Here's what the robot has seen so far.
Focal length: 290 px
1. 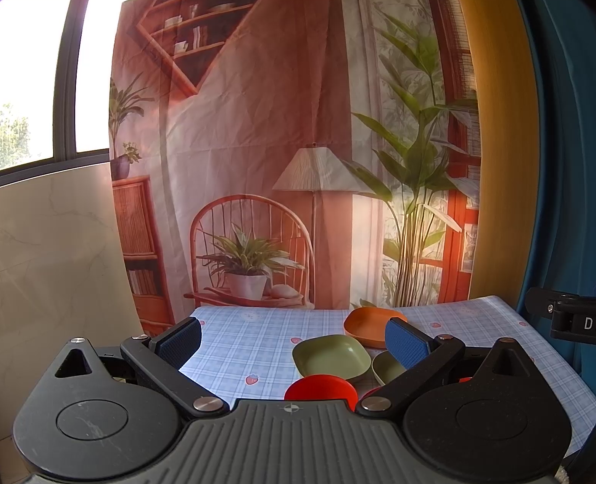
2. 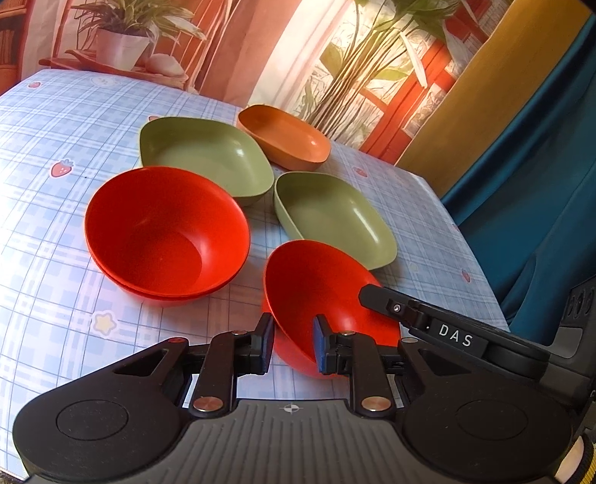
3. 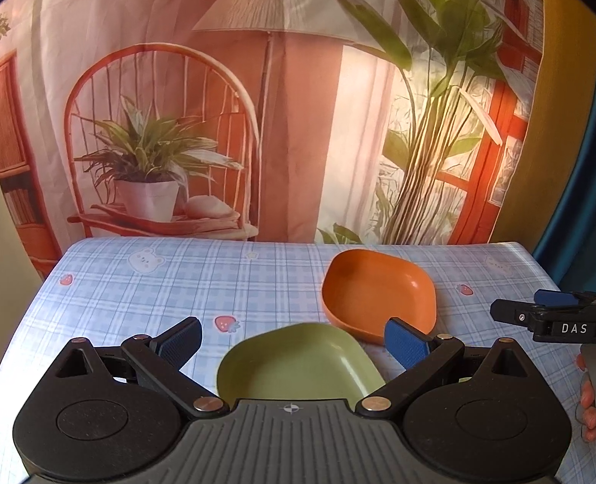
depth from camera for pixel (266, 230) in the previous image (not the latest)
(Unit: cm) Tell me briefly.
29.4 centimetres or so.
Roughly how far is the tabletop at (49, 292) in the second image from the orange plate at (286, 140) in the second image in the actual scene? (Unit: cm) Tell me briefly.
About 39.9 centimetres apart.
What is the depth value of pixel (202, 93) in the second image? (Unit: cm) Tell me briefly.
Roughly 54.7 centimetres.
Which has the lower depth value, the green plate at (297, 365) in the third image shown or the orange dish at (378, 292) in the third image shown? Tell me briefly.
Closer: the green plate
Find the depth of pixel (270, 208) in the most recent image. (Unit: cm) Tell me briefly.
Pixel (270, 208) in the most recent image sits about 52.6 centimetres away.
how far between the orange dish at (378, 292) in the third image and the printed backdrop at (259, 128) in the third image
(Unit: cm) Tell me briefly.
roughly 30.4 centimetres
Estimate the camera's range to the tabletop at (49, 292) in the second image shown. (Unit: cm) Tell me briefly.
14.6 centimetres from the camera.
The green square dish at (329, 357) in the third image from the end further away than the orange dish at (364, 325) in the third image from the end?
No
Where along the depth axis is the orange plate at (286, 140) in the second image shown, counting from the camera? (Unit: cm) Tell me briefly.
45.0 centimetres or so.
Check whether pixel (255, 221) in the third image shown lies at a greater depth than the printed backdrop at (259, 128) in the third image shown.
Yes
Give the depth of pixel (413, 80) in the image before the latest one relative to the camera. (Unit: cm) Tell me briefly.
About 53.2 centimetres.
